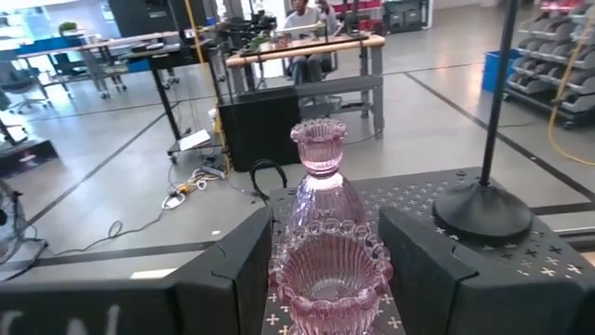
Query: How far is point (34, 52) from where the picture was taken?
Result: 452.9 centimeters
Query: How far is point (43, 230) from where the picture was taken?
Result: 213.7 centimeters
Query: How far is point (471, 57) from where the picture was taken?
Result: 458.5 centimeters
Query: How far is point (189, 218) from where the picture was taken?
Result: 202.3 centimeters
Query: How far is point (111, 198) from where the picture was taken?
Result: 240.2 centimeters
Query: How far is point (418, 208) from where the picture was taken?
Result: 26.4 centimeters
